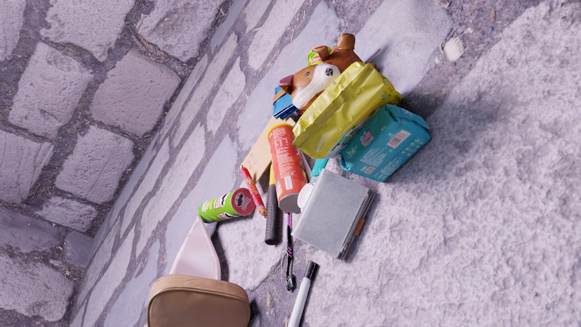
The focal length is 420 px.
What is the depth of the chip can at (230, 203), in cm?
114.8
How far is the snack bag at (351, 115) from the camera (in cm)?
68.4
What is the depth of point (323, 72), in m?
0.778
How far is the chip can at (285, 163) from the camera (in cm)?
91.2
